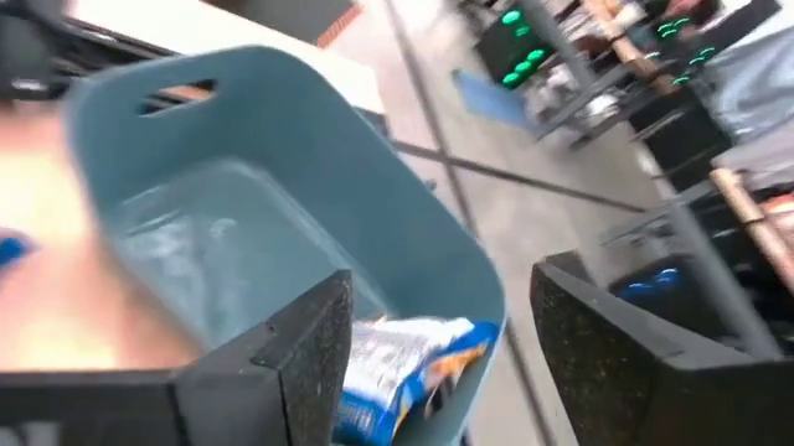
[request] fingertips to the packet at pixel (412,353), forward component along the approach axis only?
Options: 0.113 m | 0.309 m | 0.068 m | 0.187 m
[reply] 0.113 m
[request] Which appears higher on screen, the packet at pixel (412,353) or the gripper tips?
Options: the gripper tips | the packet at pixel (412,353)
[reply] the gripper tips
